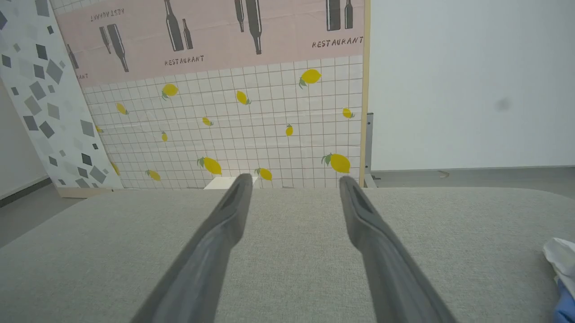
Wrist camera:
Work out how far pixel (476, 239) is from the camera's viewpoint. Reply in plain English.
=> It's about 27.9 cm away.
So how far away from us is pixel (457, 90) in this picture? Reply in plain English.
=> Maybe 92.2 cm.
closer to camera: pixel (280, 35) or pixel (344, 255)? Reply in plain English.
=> Pixel (344, 255) sits closer.
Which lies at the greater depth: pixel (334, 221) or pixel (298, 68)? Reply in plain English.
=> Pixel (298, 68) is deeper.
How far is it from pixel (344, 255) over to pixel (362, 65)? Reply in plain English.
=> That's roughly 71.3 cm.
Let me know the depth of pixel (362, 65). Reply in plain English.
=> The camera is 78.5 cm from pixel (362, 65).
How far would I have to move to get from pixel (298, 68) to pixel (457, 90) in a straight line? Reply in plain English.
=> Estimated: 68.6 cm.
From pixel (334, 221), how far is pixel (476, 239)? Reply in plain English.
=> Roughly 18.2 cm in a straight line.
